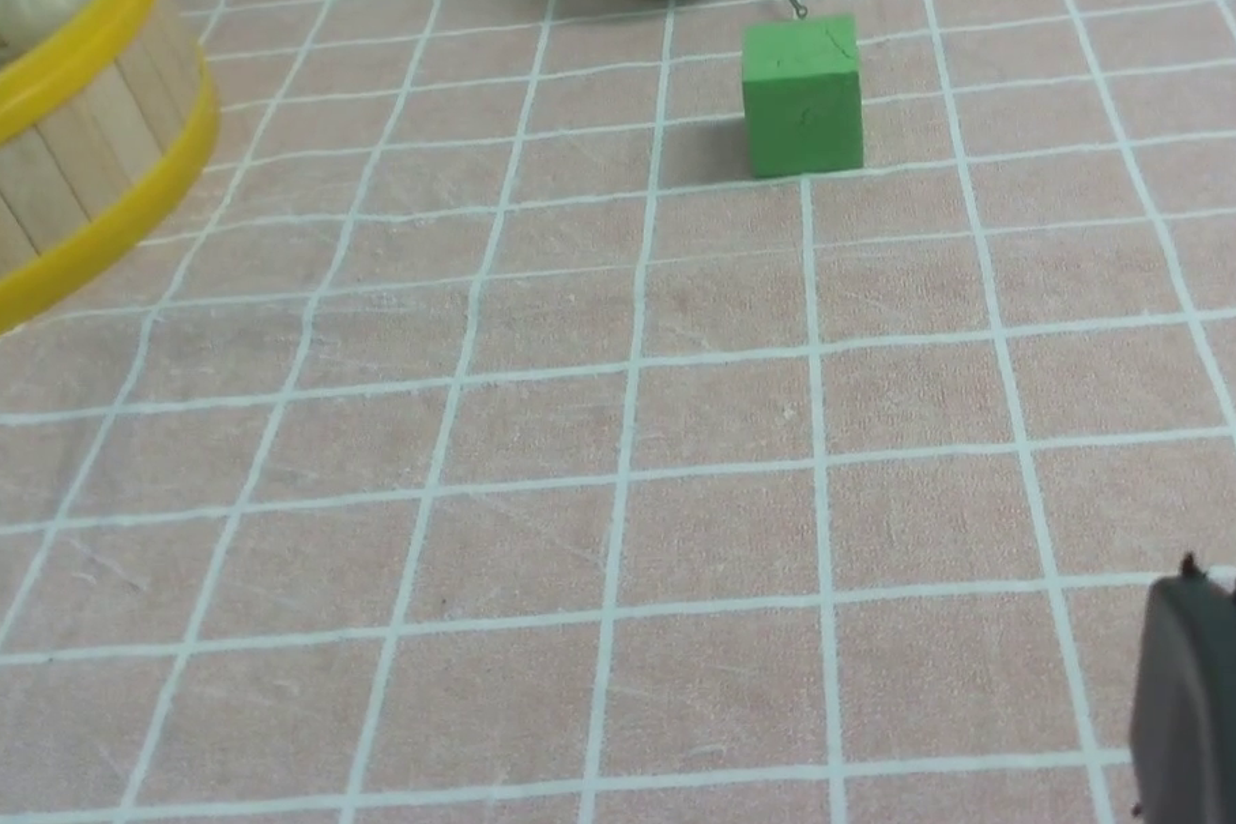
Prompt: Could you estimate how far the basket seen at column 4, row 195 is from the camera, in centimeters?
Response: Depth: 37.7 centimeters.

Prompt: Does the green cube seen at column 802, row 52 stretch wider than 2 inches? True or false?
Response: false

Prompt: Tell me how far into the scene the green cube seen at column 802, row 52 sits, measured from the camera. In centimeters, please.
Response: Estimated at 38.5 centimeters.

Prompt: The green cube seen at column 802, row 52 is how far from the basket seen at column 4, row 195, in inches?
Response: The distance is about 9.7 inches.

